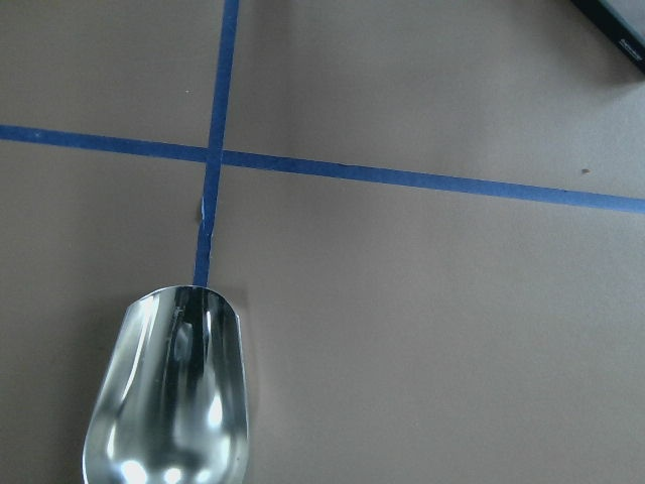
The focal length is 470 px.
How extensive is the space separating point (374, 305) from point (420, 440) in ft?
0.329

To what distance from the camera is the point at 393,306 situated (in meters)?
0.325

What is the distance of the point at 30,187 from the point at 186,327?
14.2cm

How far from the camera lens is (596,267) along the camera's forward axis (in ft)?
1.086

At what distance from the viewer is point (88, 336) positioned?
315 mm

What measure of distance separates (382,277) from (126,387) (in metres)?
0.180

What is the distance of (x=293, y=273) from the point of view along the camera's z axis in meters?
0.321

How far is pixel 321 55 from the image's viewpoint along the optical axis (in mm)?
321

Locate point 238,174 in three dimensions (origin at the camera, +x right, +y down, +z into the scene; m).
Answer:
(-0.058, -0.045, 0.319)

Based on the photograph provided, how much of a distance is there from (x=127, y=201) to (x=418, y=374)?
23.3cm

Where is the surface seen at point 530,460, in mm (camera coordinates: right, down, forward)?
(147, 156, 330)

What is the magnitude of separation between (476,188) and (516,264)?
61 mm

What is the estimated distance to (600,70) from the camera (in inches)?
12.99

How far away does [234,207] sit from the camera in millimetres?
319

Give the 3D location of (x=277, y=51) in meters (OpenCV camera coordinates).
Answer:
(-0.032, -0.129, 0.319)

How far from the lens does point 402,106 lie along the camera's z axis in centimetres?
32.4

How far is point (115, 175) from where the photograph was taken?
0.315 meters

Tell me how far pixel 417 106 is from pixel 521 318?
16.6cm
